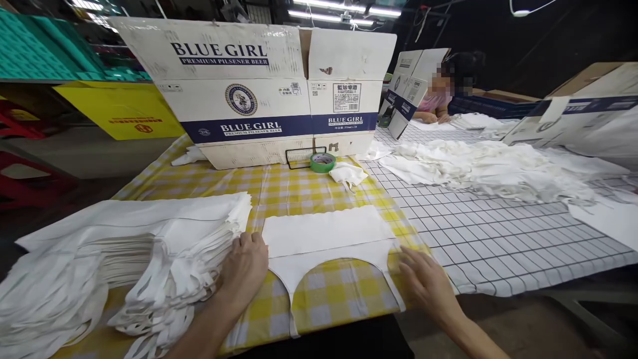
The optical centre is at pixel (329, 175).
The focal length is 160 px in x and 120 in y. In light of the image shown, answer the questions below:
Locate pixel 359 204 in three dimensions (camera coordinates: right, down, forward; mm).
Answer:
(91, 116, 475)

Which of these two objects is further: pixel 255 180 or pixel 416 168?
pixel 416 168

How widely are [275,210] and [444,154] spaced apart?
721mm

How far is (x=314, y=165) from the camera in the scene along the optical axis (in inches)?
23.13

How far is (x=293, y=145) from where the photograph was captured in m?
0.56

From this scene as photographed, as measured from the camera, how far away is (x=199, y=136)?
1.538ft

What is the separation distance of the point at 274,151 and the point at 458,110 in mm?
2351

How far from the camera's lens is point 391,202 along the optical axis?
487 millimetres

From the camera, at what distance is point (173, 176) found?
1.781ft

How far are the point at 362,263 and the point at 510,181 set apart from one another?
587 mm

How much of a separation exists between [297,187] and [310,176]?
7.6 cm

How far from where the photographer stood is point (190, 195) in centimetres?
46.9

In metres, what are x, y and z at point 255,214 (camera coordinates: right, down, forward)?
(-0.202, 0.139, 0.430)

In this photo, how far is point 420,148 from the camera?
2.186ft

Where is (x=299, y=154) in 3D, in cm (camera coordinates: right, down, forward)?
(-11.5, -11.0, 60.8)

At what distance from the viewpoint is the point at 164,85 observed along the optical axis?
0.37 m

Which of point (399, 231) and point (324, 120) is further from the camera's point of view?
point (324, 120)

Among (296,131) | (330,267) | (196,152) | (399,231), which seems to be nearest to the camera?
(330,267)

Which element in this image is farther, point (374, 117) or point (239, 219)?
point (374, 117)

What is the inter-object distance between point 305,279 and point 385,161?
1.899ft

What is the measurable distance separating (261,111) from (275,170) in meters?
0.26

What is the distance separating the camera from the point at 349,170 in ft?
1.82

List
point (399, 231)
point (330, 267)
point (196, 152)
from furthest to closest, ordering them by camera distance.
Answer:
1. point (196, 152)
2. point (399, 231)
3. point (330, 267)
